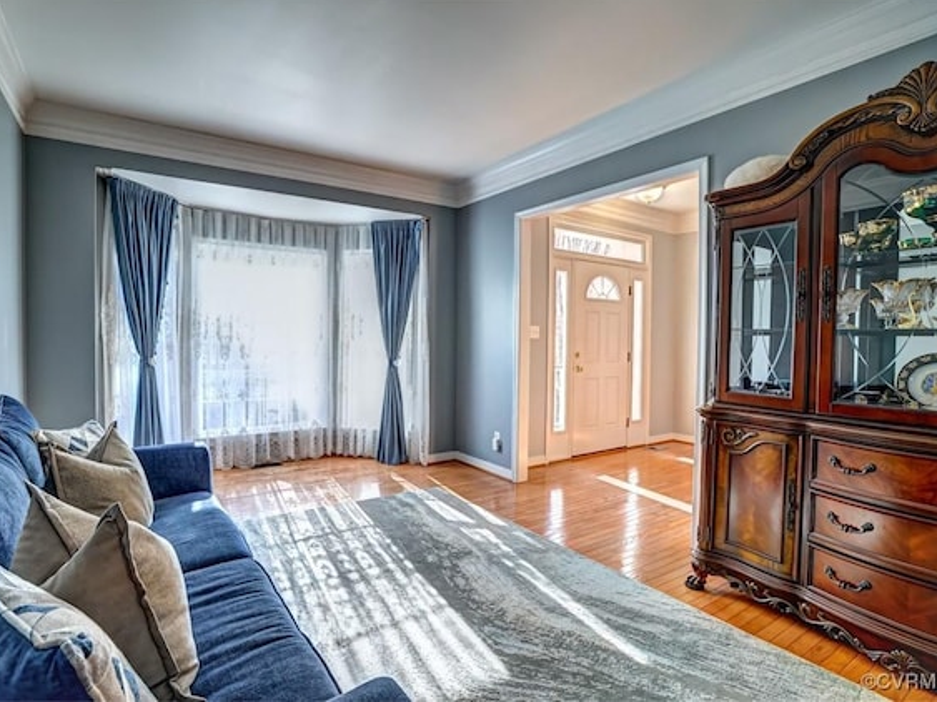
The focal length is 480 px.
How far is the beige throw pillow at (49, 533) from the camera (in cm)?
116.5
